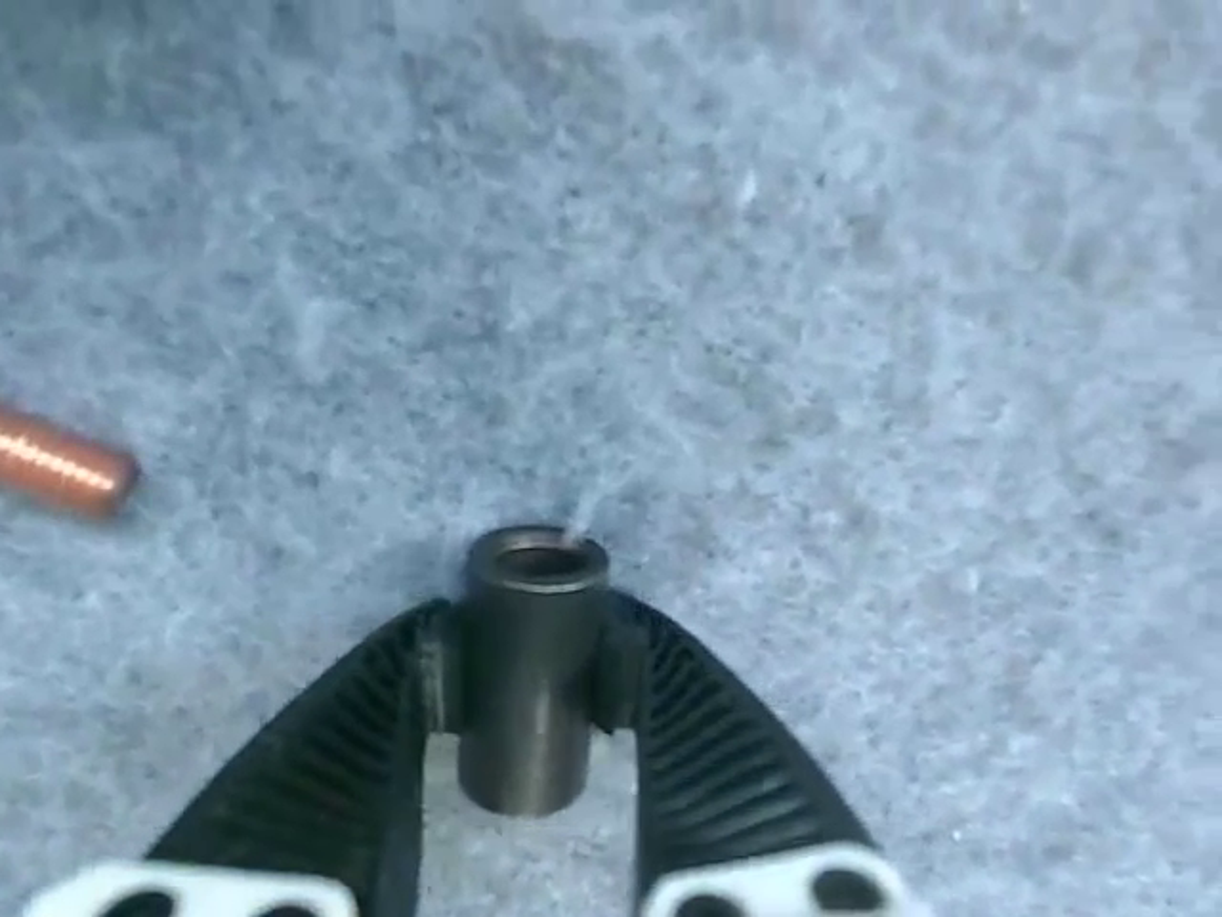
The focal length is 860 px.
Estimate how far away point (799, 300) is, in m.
0.117
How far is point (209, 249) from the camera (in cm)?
11.3
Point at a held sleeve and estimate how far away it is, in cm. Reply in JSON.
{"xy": [531, 726], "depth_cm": 11.9}
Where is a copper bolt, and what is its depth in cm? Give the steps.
Location: (58, 465)
Opposite edges: (44, 502), (72, 431)
Apparent span = √((72 − 44)² + (502 − 431)²) = 76 px
True span ≈ 1.0 cm
Distance = focal length × true span / apparent span = 860 × 1.0 / 76 = 11.3 cm
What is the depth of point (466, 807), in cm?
14.9
